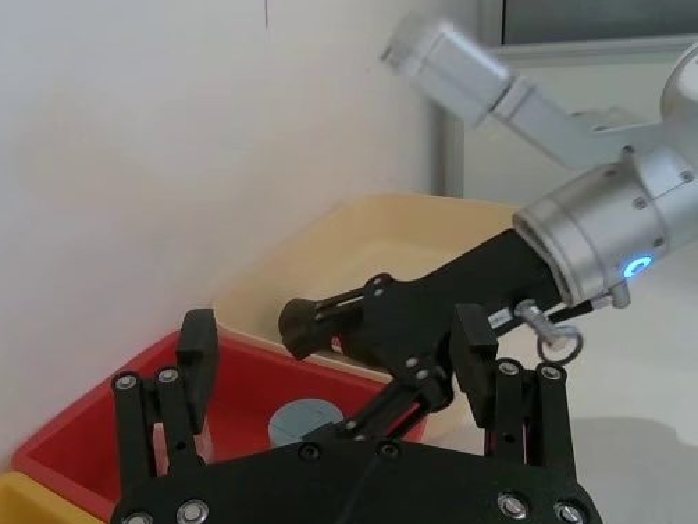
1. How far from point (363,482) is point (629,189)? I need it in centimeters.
21.8 cm
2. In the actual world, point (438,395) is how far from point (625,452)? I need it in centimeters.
27.7 cm
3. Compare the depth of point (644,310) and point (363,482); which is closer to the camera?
point (363,482)
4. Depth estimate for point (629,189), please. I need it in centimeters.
26.8 cm
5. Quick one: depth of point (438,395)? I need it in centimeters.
24.3 cm
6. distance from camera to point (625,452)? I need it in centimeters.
43.6 cm
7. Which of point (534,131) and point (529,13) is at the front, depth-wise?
point (534,131)
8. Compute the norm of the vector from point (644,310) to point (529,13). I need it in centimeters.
74.0 cm
